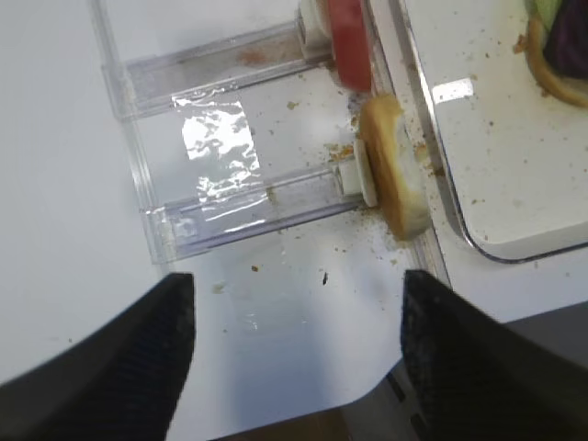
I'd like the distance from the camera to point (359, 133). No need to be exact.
It's roughly 264 mm from the lens.
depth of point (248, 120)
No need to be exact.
308 mm, roughly.
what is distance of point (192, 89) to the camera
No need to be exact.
The camera is 310 mm from point (192, 89).
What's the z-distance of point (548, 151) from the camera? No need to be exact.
That's 298 mm.
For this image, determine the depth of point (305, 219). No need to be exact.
Depth: 305 mm.
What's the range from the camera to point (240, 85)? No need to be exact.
Roughly 309 mm.
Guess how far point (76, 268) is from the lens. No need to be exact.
Approximately 308 mm.
